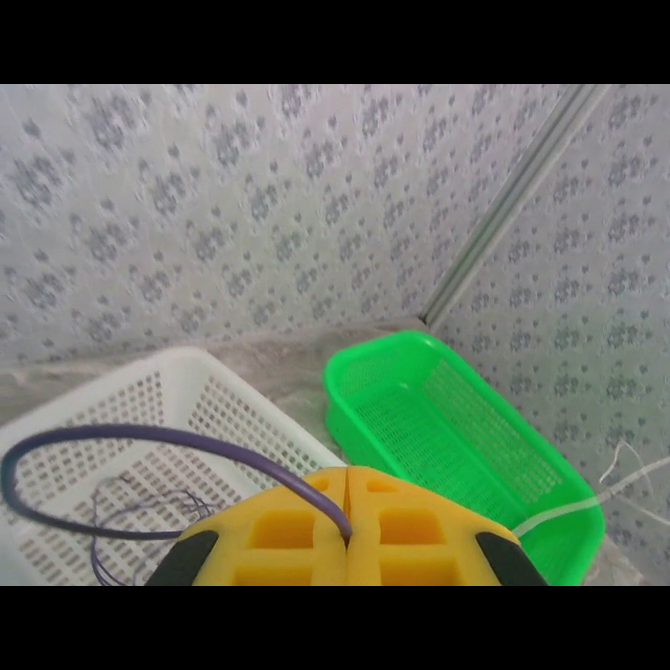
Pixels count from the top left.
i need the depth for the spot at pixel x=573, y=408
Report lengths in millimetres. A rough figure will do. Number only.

735

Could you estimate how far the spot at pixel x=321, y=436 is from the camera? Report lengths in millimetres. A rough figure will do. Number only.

572

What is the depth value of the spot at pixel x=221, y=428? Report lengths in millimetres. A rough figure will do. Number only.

468

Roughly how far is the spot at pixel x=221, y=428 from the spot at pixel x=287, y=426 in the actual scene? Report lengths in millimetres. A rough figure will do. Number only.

89

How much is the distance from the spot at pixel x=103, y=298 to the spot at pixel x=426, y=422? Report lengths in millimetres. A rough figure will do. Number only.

494

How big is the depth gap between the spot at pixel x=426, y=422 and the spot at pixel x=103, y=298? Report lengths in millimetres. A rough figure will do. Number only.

173

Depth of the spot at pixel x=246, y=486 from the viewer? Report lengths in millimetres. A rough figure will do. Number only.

466

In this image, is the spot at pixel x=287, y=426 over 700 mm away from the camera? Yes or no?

No

